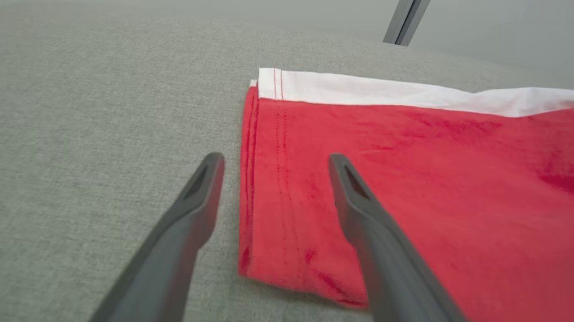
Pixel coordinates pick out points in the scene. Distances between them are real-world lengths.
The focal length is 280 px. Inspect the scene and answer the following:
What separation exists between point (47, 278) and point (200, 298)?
2.55 inches

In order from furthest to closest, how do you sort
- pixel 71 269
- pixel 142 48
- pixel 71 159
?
pixel 142 48
pixel 71 159
pixel 71 269

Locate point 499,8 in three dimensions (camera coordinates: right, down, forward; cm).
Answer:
(44.7, -32.0, 54.9)

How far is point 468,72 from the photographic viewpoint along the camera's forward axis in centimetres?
30.0

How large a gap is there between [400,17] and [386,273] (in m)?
0.649

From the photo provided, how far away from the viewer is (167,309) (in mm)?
64

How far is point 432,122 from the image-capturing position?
0.189 meters

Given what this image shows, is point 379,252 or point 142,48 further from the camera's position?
point 142,48

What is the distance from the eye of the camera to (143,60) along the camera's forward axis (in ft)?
0.745

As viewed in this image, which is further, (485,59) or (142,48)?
(485,59)

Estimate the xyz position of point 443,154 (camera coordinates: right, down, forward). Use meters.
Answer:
(0.101, -0.005, 0.179)

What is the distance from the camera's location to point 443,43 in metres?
0.615

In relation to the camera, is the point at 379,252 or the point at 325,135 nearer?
the point at 379,252

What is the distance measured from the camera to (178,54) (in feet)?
0.792

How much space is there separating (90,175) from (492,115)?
0.263 meters

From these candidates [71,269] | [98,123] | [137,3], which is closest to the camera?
[71,269]

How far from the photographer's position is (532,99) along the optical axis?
0.209m

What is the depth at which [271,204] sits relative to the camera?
145 millimetres

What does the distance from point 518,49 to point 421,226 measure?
0.716 meters

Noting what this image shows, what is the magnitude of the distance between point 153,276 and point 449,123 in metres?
0.196

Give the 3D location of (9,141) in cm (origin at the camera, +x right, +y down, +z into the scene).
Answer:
(-16.1, -1.1, 15.6)

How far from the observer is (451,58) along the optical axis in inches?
12.88

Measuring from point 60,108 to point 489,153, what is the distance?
0.285m
